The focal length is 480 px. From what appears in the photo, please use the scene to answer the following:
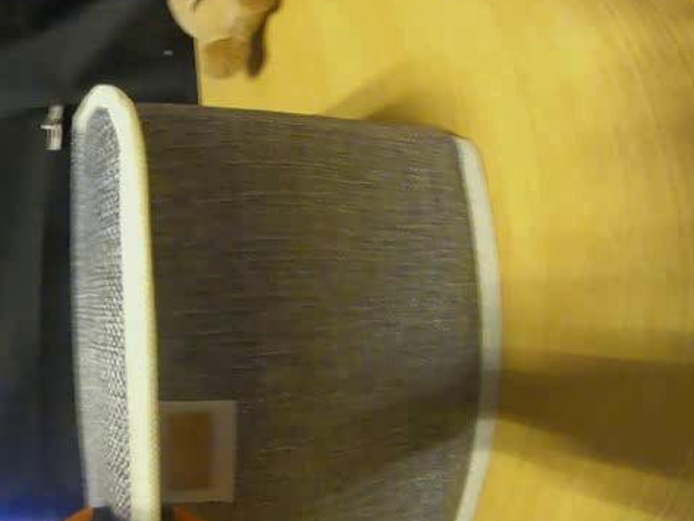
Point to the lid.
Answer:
[107,357]

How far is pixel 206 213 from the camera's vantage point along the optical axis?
14.1 centimetres

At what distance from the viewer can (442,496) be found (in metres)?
0.19

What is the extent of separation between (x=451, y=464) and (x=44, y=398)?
0.96 metres

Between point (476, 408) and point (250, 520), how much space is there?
0.11 meters

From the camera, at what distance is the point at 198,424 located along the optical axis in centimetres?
13.2

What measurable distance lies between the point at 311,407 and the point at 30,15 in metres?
0.87

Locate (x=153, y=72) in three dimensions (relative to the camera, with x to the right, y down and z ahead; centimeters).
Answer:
(-35.7, -46.0, 88.0)

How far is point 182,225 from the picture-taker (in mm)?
137

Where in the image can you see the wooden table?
(653, 254)

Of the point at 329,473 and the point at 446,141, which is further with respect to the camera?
the point at 446,141

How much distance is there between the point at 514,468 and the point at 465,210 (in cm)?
13.3

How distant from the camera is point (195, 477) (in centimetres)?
13.0

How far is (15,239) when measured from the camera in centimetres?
83.9

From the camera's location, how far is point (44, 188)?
2.876 ft

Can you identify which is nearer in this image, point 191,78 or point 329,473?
point 329,473

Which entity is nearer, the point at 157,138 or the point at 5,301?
the point at 157,138

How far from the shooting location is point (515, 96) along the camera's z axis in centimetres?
20.3

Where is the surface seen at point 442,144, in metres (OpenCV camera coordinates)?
(0.046, -0.058, 0.209)

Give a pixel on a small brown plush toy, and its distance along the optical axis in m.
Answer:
[223,0], 0.374 m

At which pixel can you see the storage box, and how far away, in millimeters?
(316, 341), 156 millimeters
